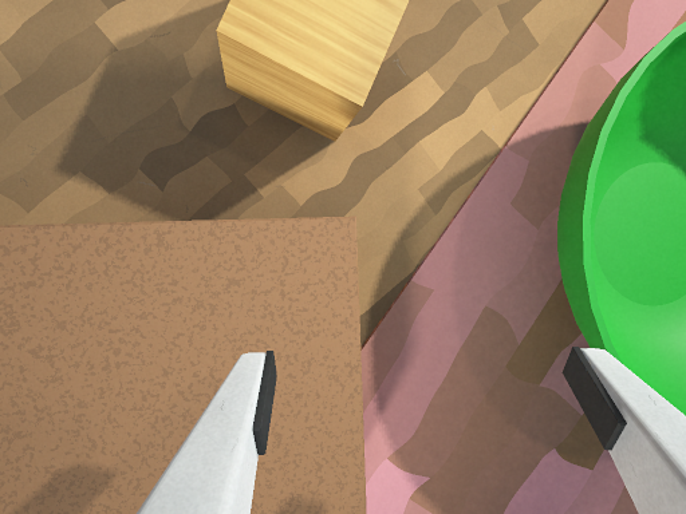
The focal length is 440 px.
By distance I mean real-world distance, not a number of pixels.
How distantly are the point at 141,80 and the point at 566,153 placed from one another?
19.4cm

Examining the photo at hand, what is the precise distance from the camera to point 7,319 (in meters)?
0.14

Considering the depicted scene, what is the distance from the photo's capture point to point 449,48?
202 millimetres

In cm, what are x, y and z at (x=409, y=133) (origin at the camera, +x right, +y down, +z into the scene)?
(3.0, -5.6, 19.9)

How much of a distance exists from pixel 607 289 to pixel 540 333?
0.130 ft

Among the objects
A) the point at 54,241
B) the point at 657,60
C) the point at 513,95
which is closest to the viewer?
the point at 54,241

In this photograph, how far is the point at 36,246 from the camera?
13.7 centimetres

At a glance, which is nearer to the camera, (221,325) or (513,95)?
(221,325)

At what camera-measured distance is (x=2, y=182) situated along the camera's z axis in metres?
0.17

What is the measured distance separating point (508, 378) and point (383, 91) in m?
0.15

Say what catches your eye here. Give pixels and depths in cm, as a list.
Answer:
- cube (307,55): 13.9 cm
- box (162,348): 14.5 cm

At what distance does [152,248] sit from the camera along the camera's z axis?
144 mm

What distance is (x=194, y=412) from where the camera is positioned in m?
0.15

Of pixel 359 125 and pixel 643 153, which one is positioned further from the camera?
pixel 643 153

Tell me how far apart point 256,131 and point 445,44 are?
9.6 cm

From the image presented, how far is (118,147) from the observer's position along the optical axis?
0.18 m

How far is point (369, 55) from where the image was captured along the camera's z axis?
5.64 inches

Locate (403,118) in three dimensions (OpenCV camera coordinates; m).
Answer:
(0.028, -0.063, 0.198)
